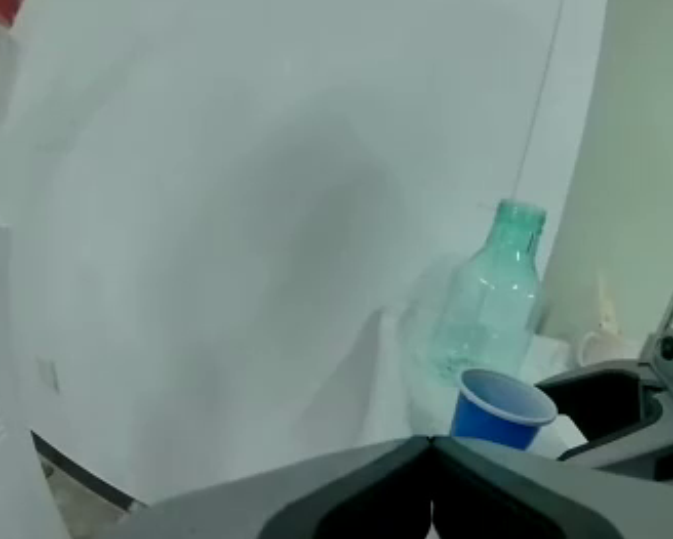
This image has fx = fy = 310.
(1) From this vantage point, how far off is the point at (x=278, y=195), in cm? Reply in plain English.
Solution: It's roughly 52.9 centimeters from the lens.
(2) For the point at (x=351, y=35) and the point at (x=472, y=347), how much farther from the camera is the first, in cm? Reply in plain English.
Solution: Around 14.5 centimeters, I think.
(3) In three-dimensional space, how far apart are the point at (x=288, y=269) and the point at (x=351, y=35), in cm? Reply in plain English.
Solution: Somewhere around 41.7 centimeters.
(4) What's the depth of the point at (x=288, y=269) in this frame, in cm? Reply in plain English.
Solution: That's 53.8 centimeters.
(5) Length of the straight line joining the point at (x=427, y=320) and the point at (x=555, y=310), in cm? Reply in plain English.
Solution: approx 36.1 centimeters
(6) I'd like the distance from the camera to the point at (x=555, y=310). Give it in cm. Reply in plain English.
Solution: The point at (x=555, y=310) sits about 57.4 centimeters away.
